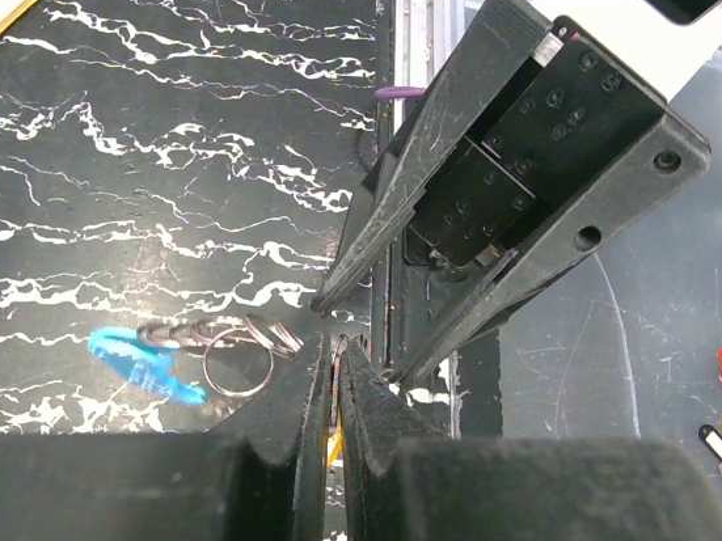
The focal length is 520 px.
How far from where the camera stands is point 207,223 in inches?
18.95

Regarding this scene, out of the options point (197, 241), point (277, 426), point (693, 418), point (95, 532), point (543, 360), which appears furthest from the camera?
point (693, 418)

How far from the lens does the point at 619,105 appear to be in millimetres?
176

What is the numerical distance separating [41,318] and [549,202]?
40.9cm

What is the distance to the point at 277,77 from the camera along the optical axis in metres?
0.547

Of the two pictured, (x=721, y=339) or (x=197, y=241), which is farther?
(x=721, y=339)

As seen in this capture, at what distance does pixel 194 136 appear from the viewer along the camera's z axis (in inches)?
19.77

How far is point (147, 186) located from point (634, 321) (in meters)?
0.542

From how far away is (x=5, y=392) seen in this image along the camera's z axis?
394mm

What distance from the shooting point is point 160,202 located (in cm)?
47.4

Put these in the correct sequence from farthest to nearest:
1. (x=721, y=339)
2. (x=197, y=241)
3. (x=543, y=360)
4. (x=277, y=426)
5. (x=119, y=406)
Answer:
(x=721, y=339), (x=543, y=360), (x=197, y=241), (x=119, y=406), (x=277, y=426)

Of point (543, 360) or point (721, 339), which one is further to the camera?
point (721, 339)

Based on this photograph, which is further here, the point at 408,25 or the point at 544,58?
the point at 408,25

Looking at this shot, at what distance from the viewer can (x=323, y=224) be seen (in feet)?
1.687

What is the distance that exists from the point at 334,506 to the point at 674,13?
415mm

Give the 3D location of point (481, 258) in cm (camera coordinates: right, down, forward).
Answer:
(5.3, -0.5, 22.8)

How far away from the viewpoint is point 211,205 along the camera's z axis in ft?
1.599

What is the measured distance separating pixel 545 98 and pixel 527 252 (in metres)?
0.056

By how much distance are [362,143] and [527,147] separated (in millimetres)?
374

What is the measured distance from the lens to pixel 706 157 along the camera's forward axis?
6.43 inches

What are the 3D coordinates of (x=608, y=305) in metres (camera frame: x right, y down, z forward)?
(0.278, 0.040, 0.587)

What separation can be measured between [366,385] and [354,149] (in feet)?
1.547

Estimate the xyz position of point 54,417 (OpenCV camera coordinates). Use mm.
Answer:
(-248, 119, 399)
